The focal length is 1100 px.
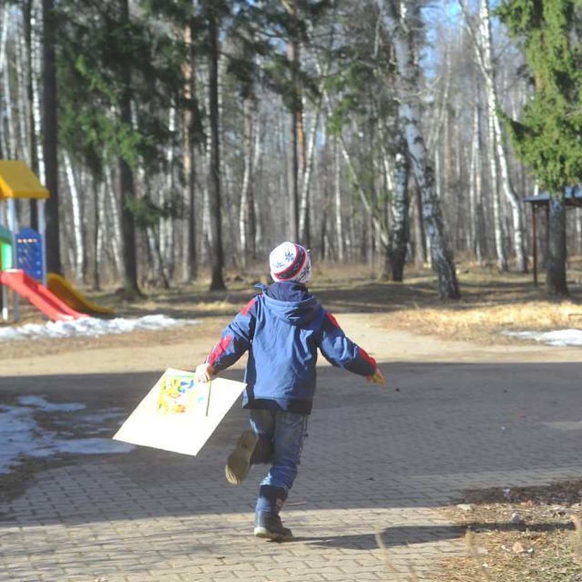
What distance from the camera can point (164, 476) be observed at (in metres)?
7.75

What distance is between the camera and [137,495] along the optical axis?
7.12 metres

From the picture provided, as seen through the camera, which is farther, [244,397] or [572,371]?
[572,371]

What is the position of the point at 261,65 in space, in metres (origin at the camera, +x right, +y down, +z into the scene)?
(-0.94, -7.10, 34.56)

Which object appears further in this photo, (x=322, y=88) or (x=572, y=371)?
(x=322, y=88)

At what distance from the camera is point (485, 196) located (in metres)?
73.7

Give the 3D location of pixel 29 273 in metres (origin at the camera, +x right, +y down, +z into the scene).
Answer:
(-5.95, -0.40, 25.00)

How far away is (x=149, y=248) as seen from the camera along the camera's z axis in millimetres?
47938

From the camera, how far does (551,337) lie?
58.5ft

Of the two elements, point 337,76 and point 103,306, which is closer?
point 103,306

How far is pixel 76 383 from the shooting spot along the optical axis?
13.5m

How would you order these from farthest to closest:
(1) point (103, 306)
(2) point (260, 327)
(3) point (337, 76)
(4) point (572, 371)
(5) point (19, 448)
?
(3) point (337, 76) → (1) point (103, 306) → (4) point (572, 371) → (5) point (19, 448) → (2) point (260, 327)

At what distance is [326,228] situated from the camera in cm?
6956

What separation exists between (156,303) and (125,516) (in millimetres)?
21859

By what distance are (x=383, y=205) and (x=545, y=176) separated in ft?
73.3

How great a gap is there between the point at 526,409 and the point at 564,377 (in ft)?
8.57

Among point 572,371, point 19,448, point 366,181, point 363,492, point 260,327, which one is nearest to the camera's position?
point 260,327

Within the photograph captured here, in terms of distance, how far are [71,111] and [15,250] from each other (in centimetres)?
710

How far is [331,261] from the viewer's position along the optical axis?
59.2m

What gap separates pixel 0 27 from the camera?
52.7 metres

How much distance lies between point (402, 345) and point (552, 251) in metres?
10.5

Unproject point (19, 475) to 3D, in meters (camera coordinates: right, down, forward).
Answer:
(-1.93, 1.31, 7.84)

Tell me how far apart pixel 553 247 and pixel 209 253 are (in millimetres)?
30407
